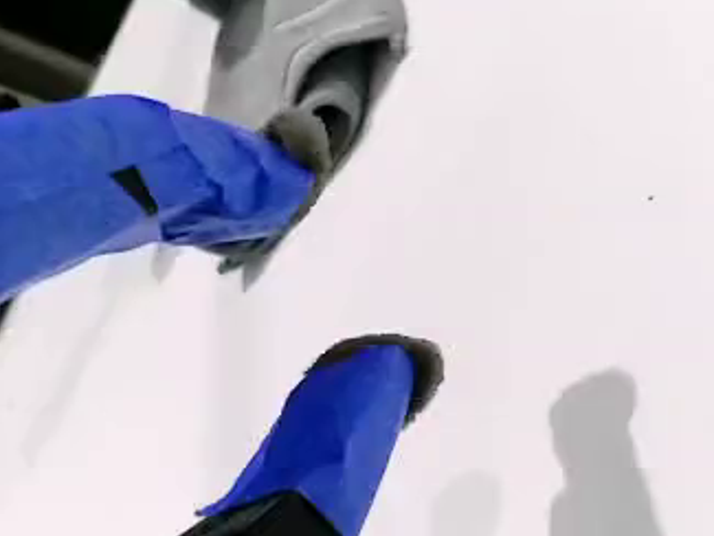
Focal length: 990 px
(1) Between point (357, 321) and point (82, 473), which is further from where the shot was taken?
(A) point (357, 321)
(B) point (82, 473)
Solution: (B) point (82, 473)
(2) Let me know how far beyond point (539, 361) point (53, 302) sits along the viewing direction.
(A) 29 cm
(B) 11 cm
(C) 48 cm
(D) 18 cm
Solution: (C) 48 cm
(3) How far does point (159, 53) sit from point (231, 266)?
(A) 5 cm
(B) 34 cm
(C) 9 cm
(D) 18 cm
Solution: (B) 34 cm
(4) How far from the camera would you say point (231, 266) is?
(A) 59 cm
(B) 22 cm
(C) 36 cm
(D) 13 cm
Solution: (C) 36 cm
(5) camera to point (646, 73) distance pls
(A) 37 cm
(B) 18 cm
(C) 26 cm
Solution: (B) 18 cm
(6) Checking: how far is point (159, 53) from my camera right now?
(A) 40 cm
(B) 66 cm
Solution: (B) 66 cm
(7) distance from point (539, 361) to point (646, 73)? Use cm. A rough figure will do.
Solution: 6 cm
